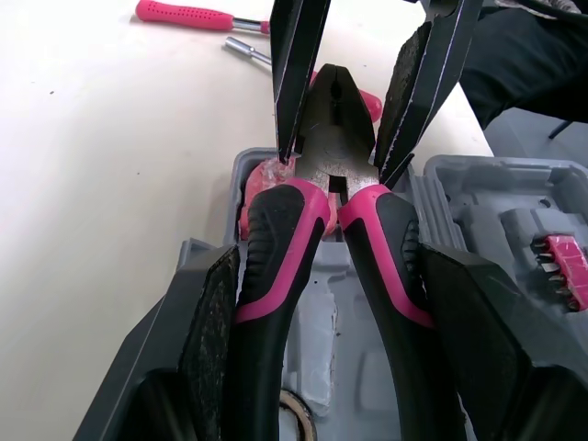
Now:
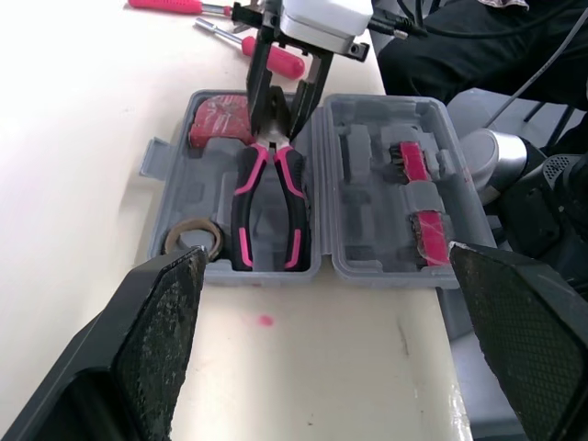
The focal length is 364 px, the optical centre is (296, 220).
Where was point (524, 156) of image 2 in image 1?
out of view
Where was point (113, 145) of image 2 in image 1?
[123, 235]
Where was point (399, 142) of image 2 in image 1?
[545, 235]
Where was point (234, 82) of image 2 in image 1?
hidden
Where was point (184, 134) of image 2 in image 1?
[232, 225]
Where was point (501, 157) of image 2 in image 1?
out of view
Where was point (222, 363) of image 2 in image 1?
out of view
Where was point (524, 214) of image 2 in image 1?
out of view
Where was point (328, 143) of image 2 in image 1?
[447, 239]
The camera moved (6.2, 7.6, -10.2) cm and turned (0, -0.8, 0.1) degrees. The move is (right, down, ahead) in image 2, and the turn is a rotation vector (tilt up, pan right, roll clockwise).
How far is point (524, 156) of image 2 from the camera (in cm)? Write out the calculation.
In image 1: out of view, so can't triangulate
Depth ≈ 40.7 cm
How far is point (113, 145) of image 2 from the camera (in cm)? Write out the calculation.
In image 1: (123, 235)
Lens distortion: small
Without the rotation = (123, 235) rotated by (0, 0.8, -0.1) degrees = (129, 235)
Parallax in y = 235 − 145 = 90 px
Pixels from centre = 235 − 220 = 15 px
Depth = (focal length × move down − pixels from centre × move ahead) / parallax = (364 × 7.6 − 15 × (-10.2)) / 90 = (2766.4 − (-153)) / 90 = 2919.4 / 90 = 32.4 cm
